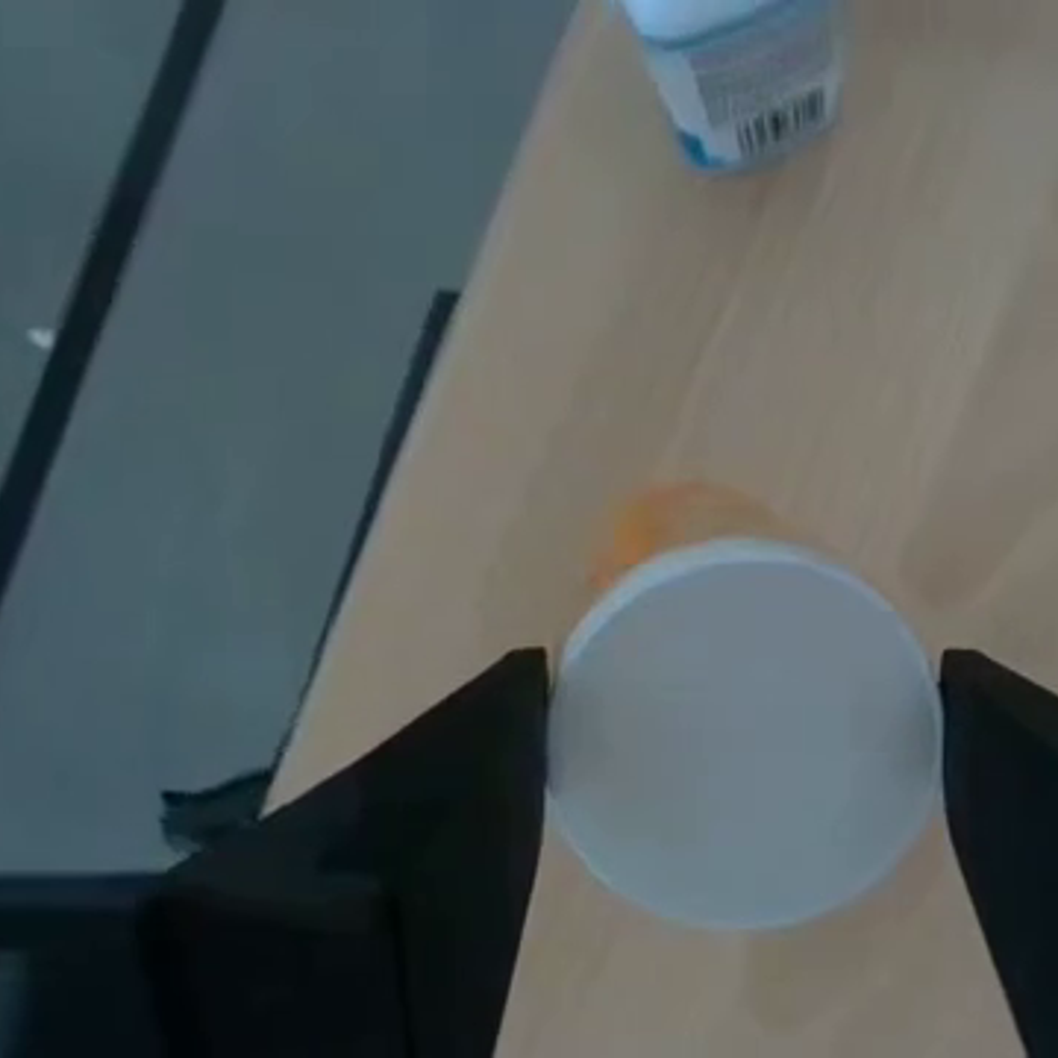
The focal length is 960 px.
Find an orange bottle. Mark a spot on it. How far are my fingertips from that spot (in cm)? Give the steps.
Where the fingertips would meet: pixel (756, 704), depth ≈ 11.0 cm
Orange bottle: pixel (747, 724), depth ≈ 10.3 cm
Forward = object depth − fingertip depth = 10.3 − 11.0 = -0.7 cm
Right of the fingertips ≈ -0.1 cm
Down from the fingertips ≈ 0.1 cm
Distance = √(forward² + right² + down²) = √((-0.7)² + (-0.1)² + 0.1²) = 0.7 cm
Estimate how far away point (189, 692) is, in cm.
132.0
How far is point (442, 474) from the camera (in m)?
0.219
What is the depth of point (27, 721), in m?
1.368
